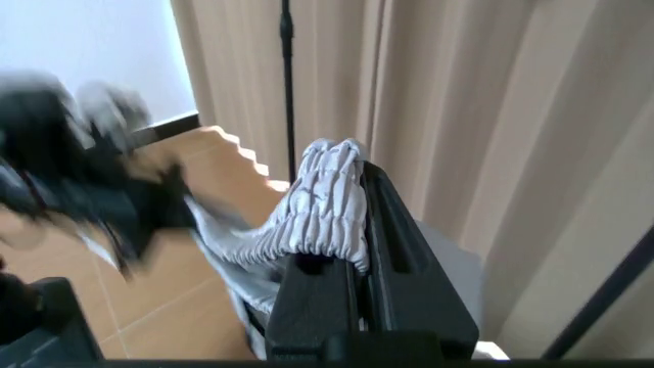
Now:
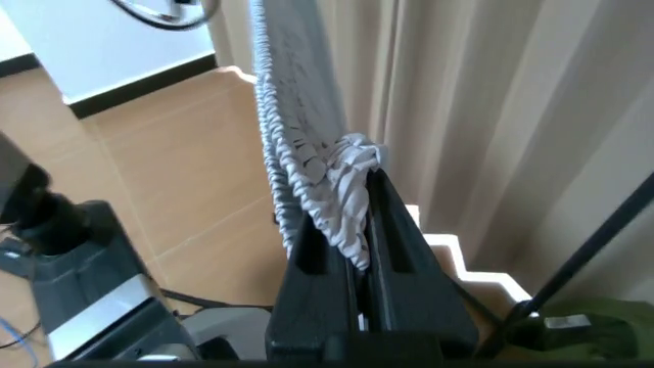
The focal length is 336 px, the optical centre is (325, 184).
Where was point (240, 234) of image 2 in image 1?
[215, 302]
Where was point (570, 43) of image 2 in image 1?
[537, 122]
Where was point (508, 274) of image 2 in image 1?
[495, 344]
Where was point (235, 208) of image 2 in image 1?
[211, 273]
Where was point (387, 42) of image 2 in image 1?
[366, 113]
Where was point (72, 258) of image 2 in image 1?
[14, 349]
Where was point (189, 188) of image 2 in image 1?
[163, 251]
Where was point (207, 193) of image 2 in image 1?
[182, 257]
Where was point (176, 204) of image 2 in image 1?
[147, 269]
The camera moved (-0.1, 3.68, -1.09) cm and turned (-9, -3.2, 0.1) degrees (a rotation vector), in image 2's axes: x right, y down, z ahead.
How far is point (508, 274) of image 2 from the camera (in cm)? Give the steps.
Match in image 1: (495, 344)
Lens distortion: small
Corrected for the turn = (495, 344) rotated by (9, 3.2, -0.1) degrees = (508, 287)
Parallax in y = 287 - 274 = 13 px
Pixels from centre = 287 - 184 = 103 px
Depth = (focal length · move down - pixels from centre · move ahead) / parallax = (336 · 3.68 - 103 · (-1.09)) / 13 = (1236.48 - (-112.27)) / 13 = 1348.75 / 13 = 103.8 cm
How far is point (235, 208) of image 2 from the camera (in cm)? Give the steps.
Match in image 1: (211, 273)
Lens distortion: small
Corrected for the turn = (211, 273) rotated by (9, 3.2, -0.1) degrees = (235, 217)
Parallax in y = 217 - 208 = 9 px, too small to triangulate
Depth ≈ 125.5 cm
